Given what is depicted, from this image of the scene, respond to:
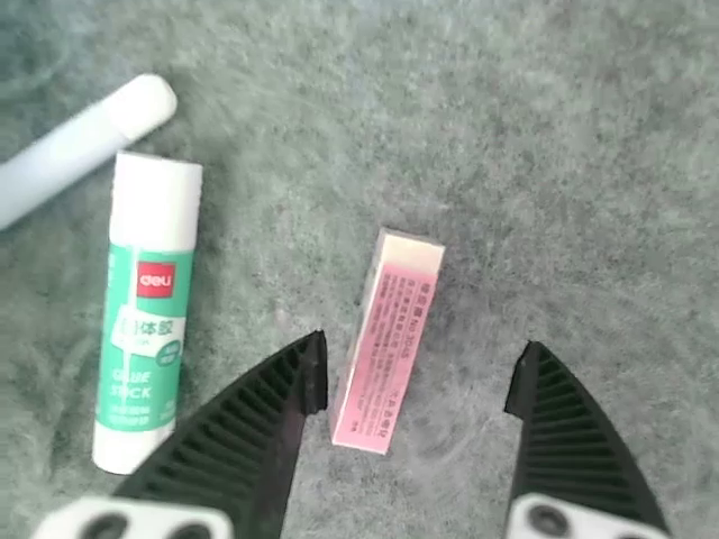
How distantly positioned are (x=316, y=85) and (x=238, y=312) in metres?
0.07

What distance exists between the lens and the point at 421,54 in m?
0.14

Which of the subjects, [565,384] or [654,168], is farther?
[654,168]

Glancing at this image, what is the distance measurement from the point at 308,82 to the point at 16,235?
88mm

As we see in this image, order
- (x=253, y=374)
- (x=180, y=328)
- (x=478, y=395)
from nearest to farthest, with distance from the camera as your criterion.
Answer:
(x=253, y=374) → (x=180, y=328) → (x=478, y=395)

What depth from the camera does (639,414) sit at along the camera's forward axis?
0.16 meters

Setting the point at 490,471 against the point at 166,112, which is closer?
the point at 166,112

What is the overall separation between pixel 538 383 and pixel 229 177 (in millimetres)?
93

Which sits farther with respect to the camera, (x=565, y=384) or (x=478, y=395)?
(x=478, y=395)

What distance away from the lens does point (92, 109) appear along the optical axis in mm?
125

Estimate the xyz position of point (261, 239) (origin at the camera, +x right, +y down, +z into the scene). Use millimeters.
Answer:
(-30, -8, 141)

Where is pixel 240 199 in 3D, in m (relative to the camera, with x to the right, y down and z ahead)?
(-0.035, -0.019, 0.138)

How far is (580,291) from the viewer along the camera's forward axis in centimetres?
15.1

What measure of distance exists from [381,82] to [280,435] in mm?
93

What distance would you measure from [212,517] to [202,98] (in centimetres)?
10.3

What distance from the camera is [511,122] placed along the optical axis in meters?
0.14

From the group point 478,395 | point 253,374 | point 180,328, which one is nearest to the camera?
point 253,374

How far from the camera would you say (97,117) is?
124 mm

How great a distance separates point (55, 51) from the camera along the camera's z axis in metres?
0.13

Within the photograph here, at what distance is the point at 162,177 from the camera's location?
0.394ft

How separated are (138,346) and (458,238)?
89 mm

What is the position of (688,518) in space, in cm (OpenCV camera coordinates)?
(10.6, 8.3, 16.8)

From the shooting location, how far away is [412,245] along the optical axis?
12.9cm
